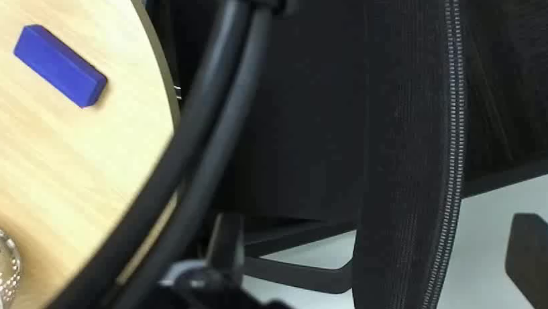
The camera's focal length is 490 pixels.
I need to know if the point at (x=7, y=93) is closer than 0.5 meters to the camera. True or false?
false
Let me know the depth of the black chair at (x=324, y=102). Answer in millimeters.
Somewhere near 890 millimeters.
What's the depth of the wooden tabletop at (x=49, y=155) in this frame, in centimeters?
It's 75.9 centimeters away.
